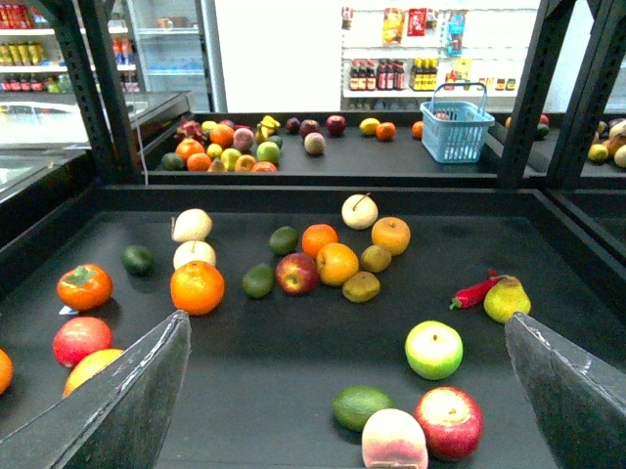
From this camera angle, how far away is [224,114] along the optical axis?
1.765 m

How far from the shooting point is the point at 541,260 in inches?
33.47

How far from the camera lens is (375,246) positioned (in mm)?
831

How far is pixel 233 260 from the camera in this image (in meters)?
0.858

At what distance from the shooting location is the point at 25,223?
81.8 centimetres

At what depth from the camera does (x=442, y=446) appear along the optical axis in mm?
452

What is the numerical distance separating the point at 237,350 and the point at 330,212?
0.507m

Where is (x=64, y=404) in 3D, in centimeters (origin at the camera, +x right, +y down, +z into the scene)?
(-4.2, 2.8, 6.5)

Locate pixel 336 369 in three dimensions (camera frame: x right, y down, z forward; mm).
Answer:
(37, 203, 603)

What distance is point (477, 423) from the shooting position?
0.459 m

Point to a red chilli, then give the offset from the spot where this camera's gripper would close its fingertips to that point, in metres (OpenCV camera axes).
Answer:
(473,290), offset (0.292, 0.074, 0.622)

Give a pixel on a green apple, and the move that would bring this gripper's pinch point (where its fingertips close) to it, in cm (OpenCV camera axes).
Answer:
(434, 349), offset (16.8, 13.7, 46.1)

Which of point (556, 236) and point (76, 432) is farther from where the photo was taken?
point (556, 236)

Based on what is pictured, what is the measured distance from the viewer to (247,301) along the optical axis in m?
0.742

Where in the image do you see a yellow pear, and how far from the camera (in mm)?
[508, 298], 657 mm

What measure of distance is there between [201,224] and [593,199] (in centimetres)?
99.8

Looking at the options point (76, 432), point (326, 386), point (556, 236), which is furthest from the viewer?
point (556, 236)

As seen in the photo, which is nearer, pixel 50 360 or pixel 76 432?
pixel 76 432

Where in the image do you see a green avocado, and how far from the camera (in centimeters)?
(362,406), 49.9 centimeters

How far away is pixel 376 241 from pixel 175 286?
431 mm

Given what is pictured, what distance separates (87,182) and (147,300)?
0.470 metres

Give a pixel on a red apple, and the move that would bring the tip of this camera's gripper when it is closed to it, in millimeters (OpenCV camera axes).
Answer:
(294, 272), offset (-41, 39, 625)
